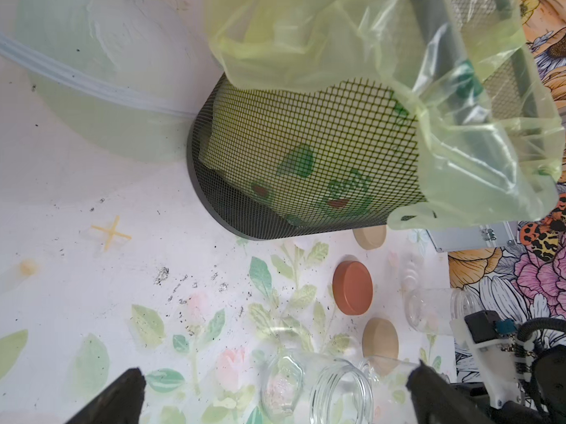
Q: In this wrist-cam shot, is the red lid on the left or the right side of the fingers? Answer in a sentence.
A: To bring the tool in line with the red lid, nudge it right.
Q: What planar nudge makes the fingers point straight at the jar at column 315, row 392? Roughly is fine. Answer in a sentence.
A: To center the jar at column 315, row 392 on the tool axis, the gripper moves 1 inch to the right and 7 inches down.
